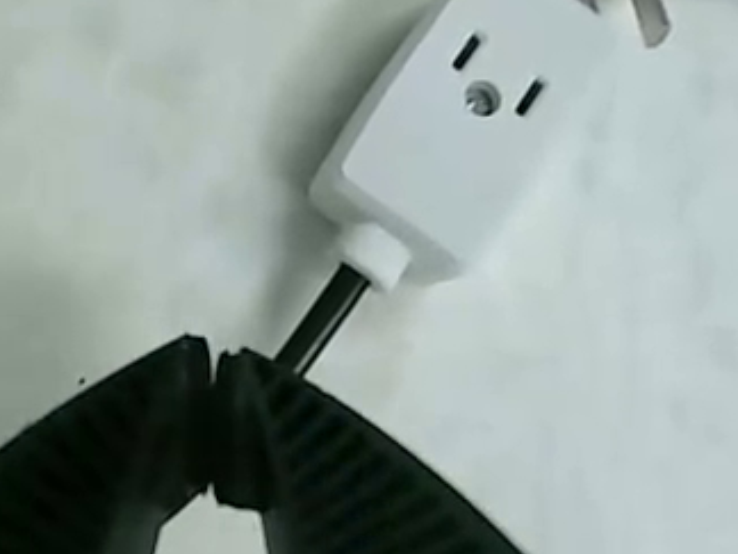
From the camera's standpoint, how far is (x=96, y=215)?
0.537ft

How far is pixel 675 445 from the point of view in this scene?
18.5 centimetres

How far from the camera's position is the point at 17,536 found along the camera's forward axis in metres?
0.095

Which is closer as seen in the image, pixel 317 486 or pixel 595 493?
pixel 317 486

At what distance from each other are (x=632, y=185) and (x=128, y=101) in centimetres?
9.0

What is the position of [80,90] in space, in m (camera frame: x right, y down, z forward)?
(-0.048, -0.031, 0.166)

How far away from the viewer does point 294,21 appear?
0.178m

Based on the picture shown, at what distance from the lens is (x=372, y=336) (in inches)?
6.82

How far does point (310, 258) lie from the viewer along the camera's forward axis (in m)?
0.172

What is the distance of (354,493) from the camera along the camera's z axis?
0.345ft

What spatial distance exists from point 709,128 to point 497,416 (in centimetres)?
6.7

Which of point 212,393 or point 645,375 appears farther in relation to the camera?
point 645,375

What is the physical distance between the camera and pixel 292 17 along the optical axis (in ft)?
0.586

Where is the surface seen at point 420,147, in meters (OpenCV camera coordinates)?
(0.008, -0.020, 0.160)

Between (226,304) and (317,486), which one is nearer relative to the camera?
(317,486)

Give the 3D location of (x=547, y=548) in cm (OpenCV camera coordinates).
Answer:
(2.9, 4.4, 17.6)

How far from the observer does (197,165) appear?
0.556ft

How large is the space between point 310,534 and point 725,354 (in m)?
0.114

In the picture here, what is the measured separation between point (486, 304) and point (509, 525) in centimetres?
3.6

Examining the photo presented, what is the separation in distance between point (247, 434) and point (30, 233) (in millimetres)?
62

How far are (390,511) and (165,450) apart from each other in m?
0.028
